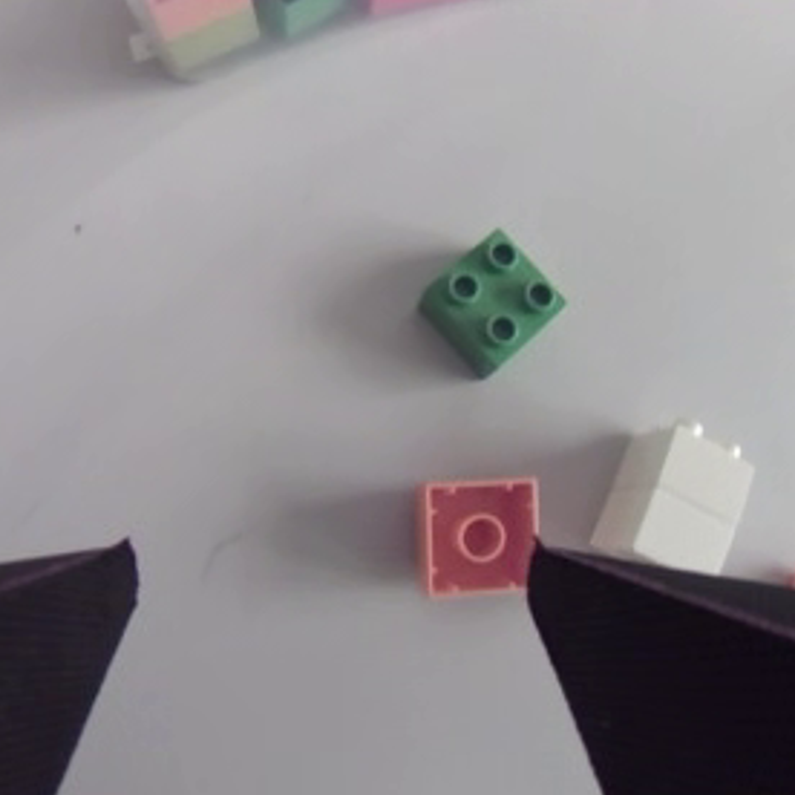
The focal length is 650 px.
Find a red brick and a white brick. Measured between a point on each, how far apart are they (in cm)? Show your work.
Red brick: pixel (476, 534), depth ≈ 17.4 cm
White brick: pixel (675, 511), depth ≈ 16.2 cm
Gap in the image plane ≈ 5.6 cm
Depth gap = 17.4 - 16.2 = 1.2 cm
Distance = sqrt(gap in the image plane^2 + depth gap^2) = sqrt(5.6^2 + 1.2^2) = 5.7 cm
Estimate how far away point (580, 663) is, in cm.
9.0
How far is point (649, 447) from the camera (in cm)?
17.9
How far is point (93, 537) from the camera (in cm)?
19.2
